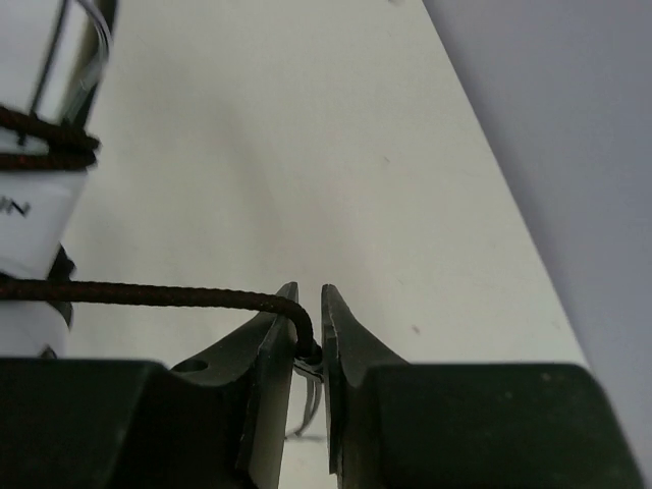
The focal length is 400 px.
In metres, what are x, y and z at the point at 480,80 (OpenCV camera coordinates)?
(0.214, -0.236, 0.550)

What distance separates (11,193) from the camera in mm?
90

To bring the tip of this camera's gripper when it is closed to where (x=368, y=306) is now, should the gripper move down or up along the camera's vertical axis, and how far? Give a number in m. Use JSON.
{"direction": "down", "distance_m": 0.044}

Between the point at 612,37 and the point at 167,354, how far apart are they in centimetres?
53.2

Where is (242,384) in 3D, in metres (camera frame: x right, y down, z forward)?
(-0.013, 0.021, 0.064)

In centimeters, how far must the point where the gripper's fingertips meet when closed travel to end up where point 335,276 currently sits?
28.6

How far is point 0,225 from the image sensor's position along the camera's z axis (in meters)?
0.092

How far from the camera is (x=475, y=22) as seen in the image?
532 millimetres

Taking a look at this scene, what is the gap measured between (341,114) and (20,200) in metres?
0.439

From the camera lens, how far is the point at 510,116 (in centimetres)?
52.3

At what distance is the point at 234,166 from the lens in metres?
0.432

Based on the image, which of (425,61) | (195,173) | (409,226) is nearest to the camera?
(195,173)

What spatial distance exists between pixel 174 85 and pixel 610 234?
515 mm

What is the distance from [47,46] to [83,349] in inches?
12.76

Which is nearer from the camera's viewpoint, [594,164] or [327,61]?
[594,164]

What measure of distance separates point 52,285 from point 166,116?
0.379m

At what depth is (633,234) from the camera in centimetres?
42.7

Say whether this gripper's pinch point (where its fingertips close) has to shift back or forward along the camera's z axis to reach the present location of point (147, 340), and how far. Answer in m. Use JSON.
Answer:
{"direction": "forward", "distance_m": 0.212}

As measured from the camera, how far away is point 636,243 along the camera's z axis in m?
0.426

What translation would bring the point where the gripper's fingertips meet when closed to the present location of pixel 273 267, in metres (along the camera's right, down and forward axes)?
(-0.049, 0.001, 0.267)

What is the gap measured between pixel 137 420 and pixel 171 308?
14.50 inches

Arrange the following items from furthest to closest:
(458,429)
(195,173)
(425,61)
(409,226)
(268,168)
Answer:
(425,61) → (409,226) → (268,168) → (195,173) → (458,429)

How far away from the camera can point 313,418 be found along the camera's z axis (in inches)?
15.05

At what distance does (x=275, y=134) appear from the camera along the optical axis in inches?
17.98

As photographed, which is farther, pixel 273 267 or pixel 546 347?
pixel 546 347

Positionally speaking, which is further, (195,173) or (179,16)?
(179,16)

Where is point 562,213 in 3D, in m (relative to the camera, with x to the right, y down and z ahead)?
(0.295, -0.046, 0.493)
